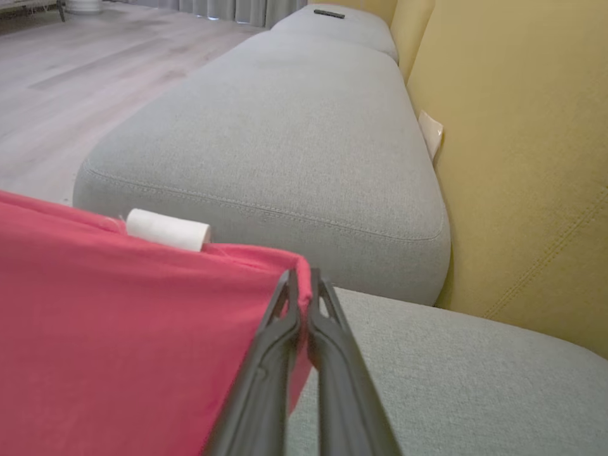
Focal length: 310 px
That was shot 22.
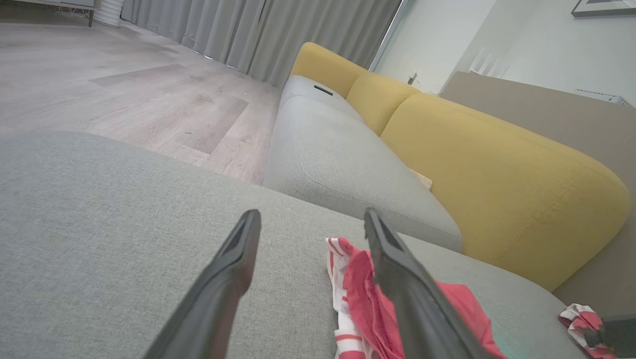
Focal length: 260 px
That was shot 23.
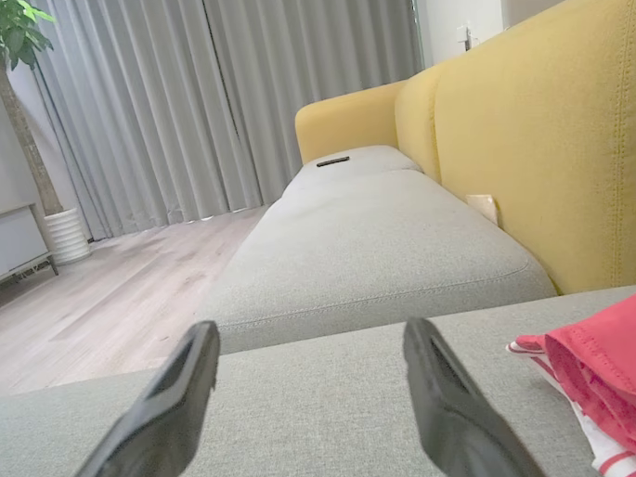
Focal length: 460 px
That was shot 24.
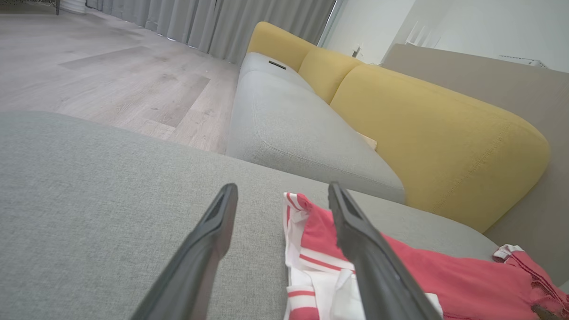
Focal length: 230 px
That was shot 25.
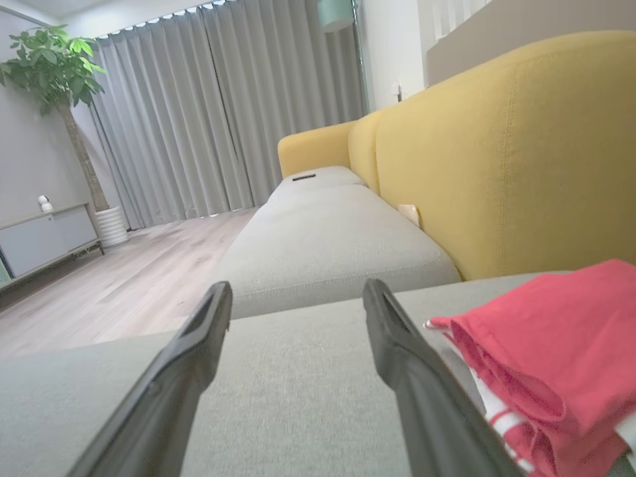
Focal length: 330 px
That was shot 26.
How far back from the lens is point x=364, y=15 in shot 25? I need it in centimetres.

231.7 cm

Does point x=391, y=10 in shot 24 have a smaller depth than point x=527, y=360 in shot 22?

No

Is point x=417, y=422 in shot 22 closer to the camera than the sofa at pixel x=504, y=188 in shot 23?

Yes

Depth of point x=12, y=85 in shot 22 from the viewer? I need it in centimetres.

136.9 cm

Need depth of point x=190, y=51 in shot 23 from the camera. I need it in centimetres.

310.9 cm

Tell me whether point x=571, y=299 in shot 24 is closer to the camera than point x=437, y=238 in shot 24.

Yes

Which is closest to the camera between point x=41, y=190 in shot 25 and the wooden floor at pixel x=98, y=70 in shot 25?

Point x=41, y=190 in shot 25

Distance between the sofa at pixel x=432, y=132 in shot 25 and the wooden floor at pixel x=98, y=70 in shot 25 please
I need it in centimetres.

178.7 cm

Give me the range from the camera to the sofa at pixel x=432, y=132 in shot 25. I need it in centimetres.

80.5 cm

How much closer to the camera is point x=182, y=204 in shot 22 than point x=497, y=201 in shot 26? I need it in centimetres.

15.2 cm

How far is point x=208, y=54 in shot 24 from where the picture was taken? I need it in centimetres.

369.5 cm

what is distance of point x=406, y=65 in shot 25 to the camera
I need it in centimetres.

152.9 cm

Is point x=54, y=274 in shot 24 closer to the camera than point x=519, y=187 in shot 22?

No

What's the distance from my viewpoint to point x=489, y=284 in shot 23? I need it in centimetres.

45.5 cm

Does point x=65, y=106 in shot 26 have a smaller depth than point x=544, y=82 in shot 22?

No

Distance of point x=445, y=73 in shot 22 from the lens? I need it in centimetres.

77.8 cm

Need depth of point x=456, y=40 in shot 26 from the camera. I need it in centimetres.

132.1 cm

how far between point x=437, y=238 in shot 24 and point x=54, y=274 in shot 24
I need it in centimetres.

299.1 cm

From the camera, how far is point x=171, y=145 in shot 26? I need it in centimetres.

369.5 cm

